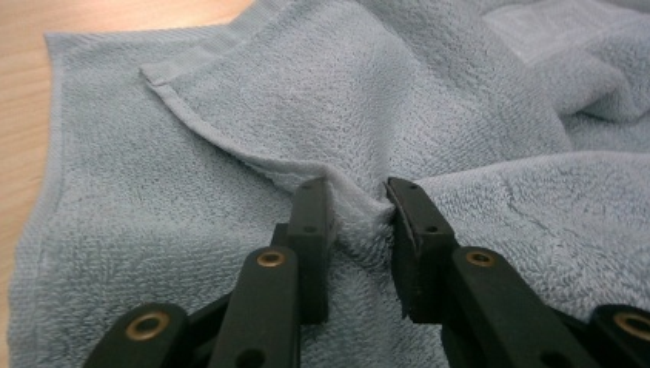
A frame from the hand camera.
**Question:** Find the distance between the towel seen at (384, 93) and the camera. (Use "None" if it's out of view.)
**Answer:** That's 14.0 centimetres.

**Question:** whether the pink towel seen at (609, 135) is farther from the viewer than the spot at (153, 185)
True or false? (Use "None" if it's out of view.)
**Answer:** None

